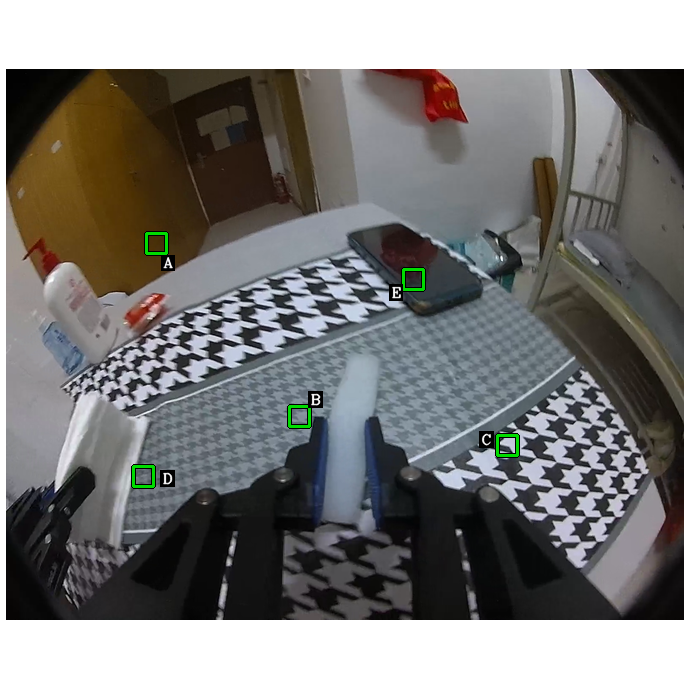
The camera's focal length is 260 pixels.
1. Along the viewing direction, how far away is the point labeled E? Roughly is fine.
22 cm.
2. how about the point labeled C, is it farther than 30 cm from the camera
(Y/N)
N.
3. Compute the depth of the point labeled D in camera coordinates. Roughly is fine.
14 cm.
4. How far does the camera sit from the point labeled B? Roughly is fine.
16 cm.
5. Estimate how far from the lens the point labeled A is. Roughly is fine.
138 cm.
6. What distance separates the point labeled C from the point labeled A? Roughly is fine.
212 cm.
